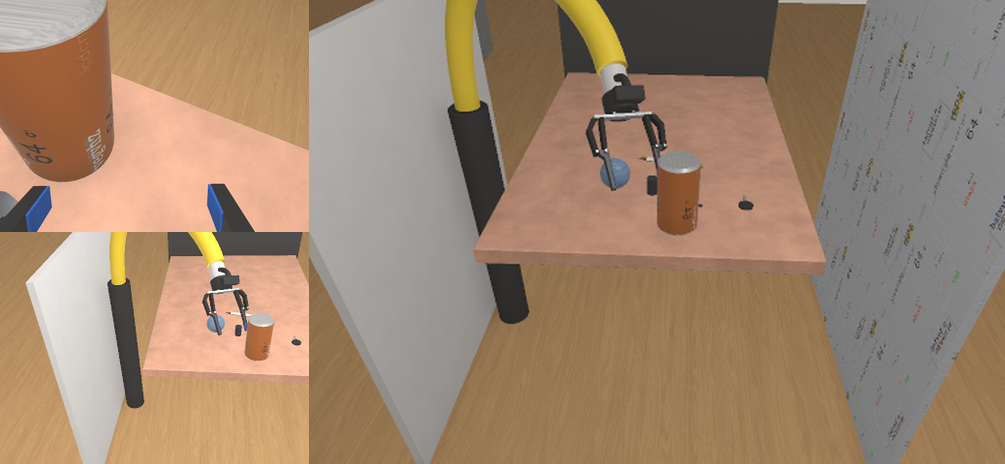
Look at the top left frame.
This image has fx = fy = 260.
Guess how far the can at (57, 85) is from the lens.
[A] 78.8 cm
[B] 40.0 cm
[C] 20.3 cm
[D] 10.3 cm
D
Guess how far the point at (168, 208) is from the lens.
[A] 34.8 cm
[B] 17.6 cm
B
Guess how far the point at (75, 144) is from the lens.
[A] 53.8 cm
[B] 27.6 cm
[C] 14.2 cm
C
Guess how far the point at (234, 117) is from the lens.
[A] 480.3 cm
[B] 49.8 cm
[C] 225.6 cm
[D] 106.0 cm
D
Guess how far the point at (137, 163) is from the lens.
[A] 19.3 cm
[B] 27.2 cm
A
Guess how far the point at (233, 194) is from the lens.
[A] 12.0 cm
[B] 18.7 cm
B
